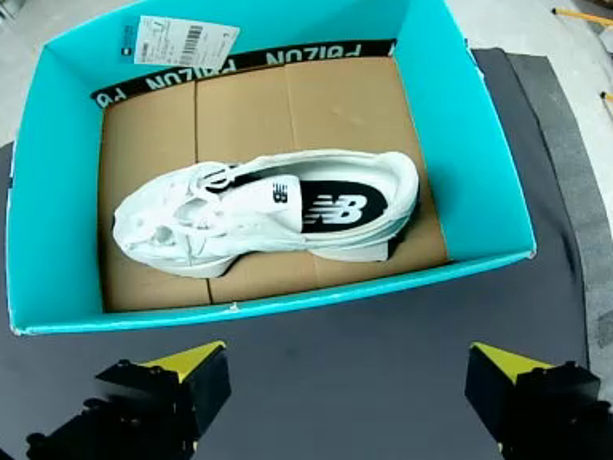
Question: Identify the one closer to the camera: the point at <573, 58> or the white sneaker seen at <270, 210>.
[A] the white sneaker seen at <270, 210> [B] the point at <573, 58>
Answer: A

Question: Work out whether the point at <490, 296> or the point at <458, 194> is the more distant one.
[A] the point at <458, 194> [B] the point at <490, 296>
Answer: B

Question: I'd like to know which is nearer the camera: the point at <462, 419> or the point at <602, 179>.
[A] the point at <462, 419> [B] the point at <602, 179>
Answer: A

Question: What's the camera's distance to the point at <577, 240>?
[A] 33.9 centimetres [B] 63.3 centimetres
Answer: A

Question: Estimate depth: the point at <284, 243>.
[A] 26.5 centimetres [B] 12.5 centimetres
Answer: A

Question: Distance of the point at <462, 419> relative to the white sneaker seen at <270, 210>?
[A] 16.8 centimetres [B] 56.1 centimetres [C] 30.7 centimetres [D] 9.2 centimetres
Answer: C

